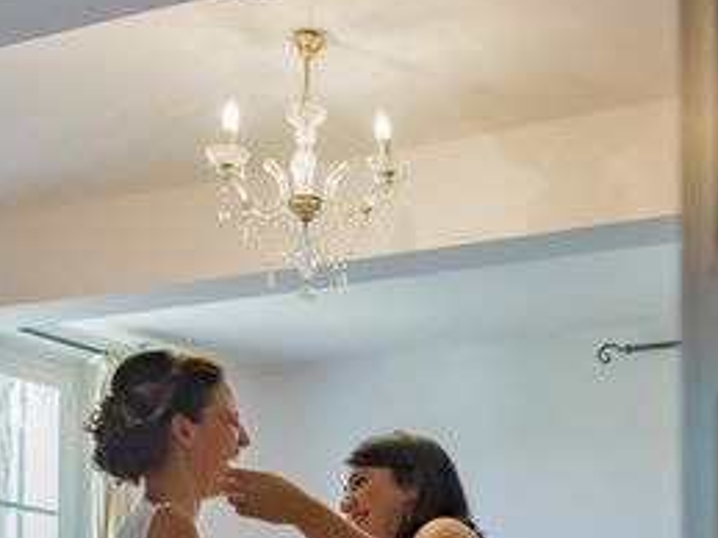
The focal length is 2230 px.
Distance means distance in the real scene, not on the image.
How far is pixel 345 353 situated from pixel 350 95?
9.82ft

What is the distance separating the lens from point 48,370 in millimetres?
7385

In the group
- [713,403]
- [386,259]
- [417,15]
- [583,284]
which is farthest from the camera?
[583,284]

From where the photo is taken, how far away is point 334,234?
537 centimetres

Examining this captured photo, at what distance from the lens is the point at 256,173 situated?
17.9ft

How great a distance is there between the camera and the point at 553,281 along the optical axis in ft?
21.2

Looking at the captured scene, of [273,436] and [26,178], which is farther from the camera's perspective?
[273,436]

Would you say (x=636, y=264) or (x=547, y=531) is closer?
(x=636, y=264)

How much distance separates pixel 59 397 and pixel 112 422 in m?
4.60

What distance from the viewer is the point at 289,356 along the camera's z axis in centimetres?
784

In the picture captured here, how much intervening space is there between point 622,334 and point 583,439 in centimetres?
38

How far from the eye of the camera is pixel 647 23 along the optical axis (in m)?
4.35

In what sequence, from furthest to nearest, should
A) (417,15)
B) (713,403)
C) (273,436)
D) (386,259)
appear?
(273,436) > (386,259) > (417,15) > (713,403)

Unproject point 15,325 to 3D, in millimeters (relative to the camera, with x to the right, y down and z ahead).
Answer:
(-918, 149, 6101)

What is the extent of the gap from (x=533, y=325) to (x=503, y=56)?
108 inches

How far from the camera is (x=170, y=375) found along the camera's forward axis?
9.59 feet

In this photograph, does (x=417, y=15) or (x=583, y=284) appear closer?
(x=417, y=15)

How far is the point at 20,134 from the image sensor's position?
518cm

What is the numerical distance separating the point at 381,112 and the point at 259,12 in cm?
63

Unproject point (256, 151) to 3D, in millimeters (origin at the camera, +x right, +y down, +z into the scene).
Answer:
(-243, -281, 5330)

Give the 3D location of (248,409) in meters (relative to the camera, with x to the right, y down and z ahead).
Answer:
(-0.39, 0.50, 8.07)

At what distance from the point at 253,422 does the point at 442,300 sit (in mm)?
1495

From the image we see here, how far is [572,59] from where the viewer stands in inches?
181
